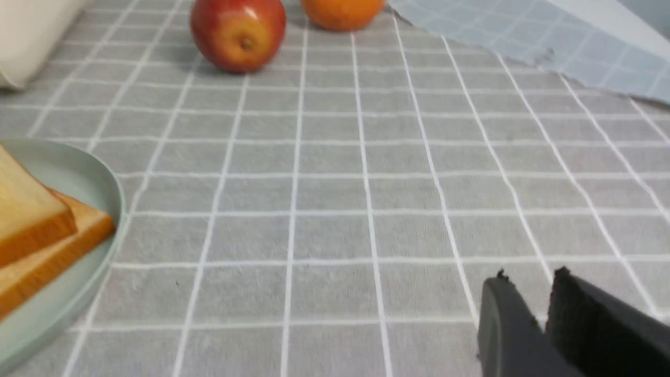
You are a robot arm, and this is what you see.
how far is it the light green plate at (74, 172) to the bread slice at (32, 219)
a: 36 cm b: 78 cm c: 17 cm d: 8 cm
d
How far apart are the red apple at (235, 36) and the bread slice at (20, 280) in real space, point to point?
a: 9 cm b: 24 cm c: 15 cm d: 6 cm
b
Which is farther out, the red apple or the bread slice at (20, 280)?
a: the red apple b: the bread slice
a
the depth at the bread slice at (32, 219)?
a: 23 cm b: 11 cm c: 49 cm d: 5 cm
a
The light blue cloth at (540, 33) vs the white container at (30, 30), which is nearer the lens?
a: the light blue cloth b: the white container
b
